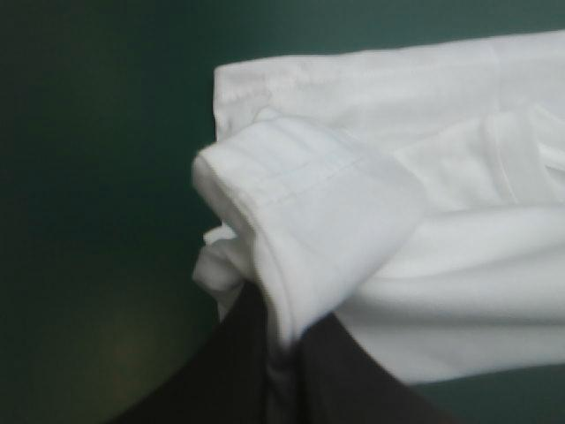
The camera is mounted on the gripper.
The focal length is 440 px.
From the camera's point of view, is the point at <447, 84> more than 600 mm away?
no
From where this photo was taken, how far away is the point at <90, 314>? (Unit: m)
roughly 0.246 m
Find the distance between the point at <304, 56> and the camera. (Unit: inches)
roughly 10.4 in
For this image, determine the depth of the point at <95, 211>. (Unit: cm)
roughly 25.5 cm
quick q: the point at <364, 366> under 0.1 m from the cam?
yes
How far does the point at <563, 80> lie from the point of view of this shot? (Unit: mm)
roughly 250 mm
